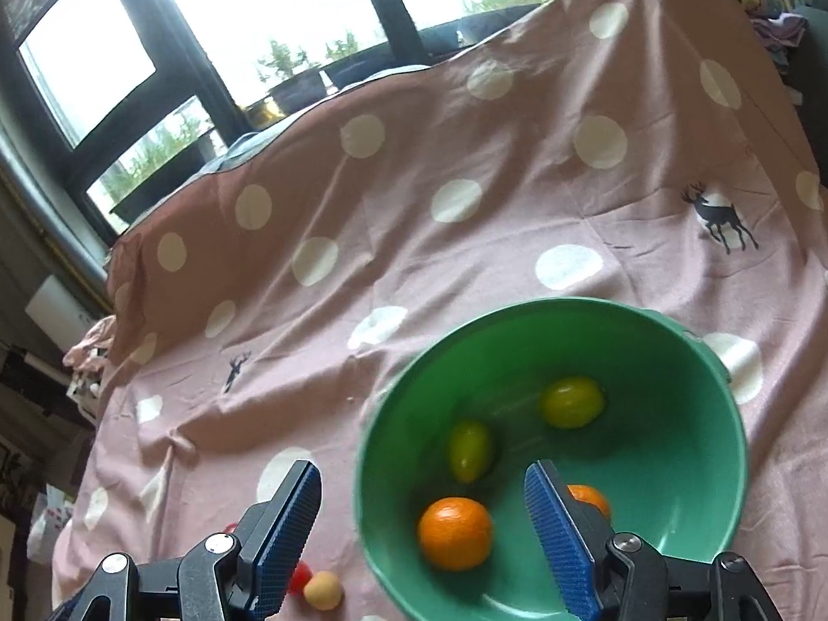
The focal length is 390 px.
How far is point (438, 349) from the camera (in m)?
0.248
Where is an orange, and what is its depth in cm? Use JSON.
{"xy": [454, 529], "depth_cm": 20.4}
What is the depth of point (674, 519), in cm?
18.5
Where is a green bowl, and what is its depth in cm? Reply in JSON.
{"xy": [664, 452], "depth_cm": 21.0}
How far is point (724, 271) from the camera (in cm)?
29.1
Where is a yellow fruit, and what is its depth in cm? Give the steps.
Location: (573, 401)
Edge pixels: (562, 378), (580, 426)
Size in pixels = sqrt((580 - 562)^2 + (426 - 378)^2) = 51 px
Actual size: about 3.4 cm
Depth = focal length * actual size / size in pixels = 390 * 3.4 / 51 = 26.0 cm
